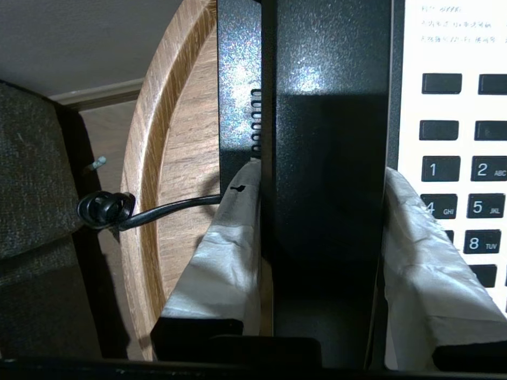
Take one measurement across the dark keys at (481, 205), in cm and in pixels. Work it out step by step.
True size ≈ 1.5 cm
Edges: (468, 205), (504, 205)
Size in the image = 504 − 468 = 36 px
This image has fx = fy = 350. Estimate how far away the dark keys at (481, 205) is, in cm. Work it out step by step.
Depth = focal length × true size ÷ size in the image = 350 × 1.5 ÷ 36 = 14.6 cm
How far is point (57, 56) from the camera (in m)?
0.525
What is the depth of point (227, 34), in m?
0.148
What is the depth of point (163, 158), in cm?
17.1
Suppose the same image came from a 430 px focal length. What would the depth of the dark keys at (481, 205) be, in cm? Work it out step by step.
Depth = focal length × true size ÷ size in the image = 430 × 1.5 ÷ 36 = 17.9 cm
